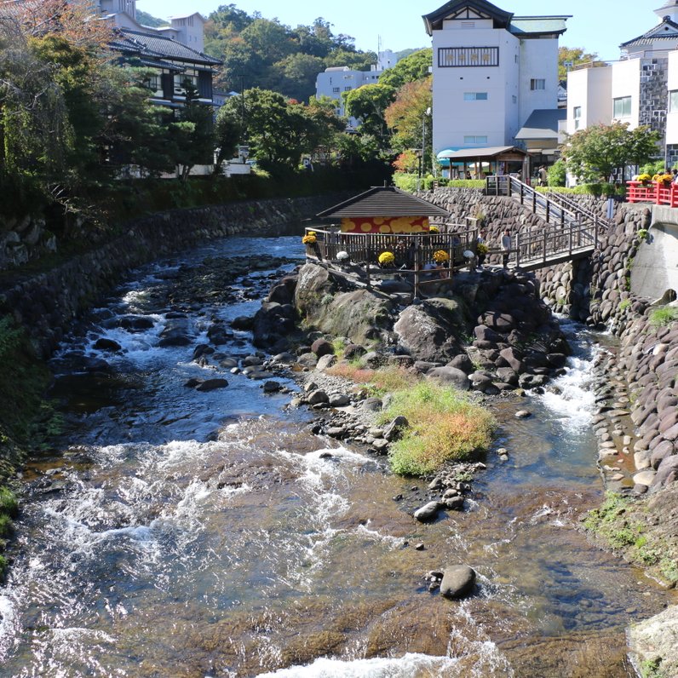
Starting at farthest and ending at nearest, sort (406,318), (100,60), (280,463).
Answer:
1. (100,60)
2. (406,318)
3. (280,463)

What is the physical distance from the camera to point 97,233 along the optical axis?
117 ft

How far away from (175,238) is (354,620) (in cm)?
3811

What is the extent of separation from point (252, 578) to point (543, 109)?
56.6 m

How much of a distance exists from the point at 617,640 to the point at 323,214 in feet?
59.6

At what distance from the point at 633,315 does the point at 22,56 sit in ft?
69.8

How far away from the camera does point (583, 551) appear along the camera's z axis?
1306 centimetres

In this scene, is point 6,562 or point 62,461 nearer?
point 6,562

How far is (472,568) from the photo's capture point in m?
12.4

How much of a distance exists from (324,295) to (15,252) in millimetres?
10886

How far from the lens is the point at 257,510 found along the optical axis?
48.4 feet

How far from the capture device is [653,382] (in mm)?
19641

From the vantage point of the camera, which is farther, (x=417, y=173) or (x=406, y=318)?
(x=417, y=173)

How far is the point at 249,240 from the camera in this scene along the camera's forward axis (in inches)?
2037

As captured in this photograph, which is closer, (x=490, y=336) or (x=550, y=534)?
(x=550, y=534)

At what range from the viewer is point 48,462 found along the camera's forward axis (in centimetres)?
1683

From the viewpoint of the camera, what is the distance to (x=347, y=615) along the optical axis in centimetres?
1147

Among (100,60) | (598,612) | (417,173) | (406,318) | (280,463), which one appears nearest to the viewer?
(598,612)

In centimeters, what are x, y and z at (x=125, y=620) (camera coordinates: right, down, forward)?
(-319, 421, 1151)

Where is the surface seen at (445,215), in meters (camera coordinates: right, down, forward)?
(3.57, -4.11, 25.69)

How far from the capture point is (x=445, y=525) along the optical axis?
13.9 m

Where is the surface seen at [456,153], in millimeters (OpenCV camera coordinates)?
(8105, -12820, 53281)

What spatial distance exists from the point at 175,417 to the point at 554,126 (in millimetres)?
45193
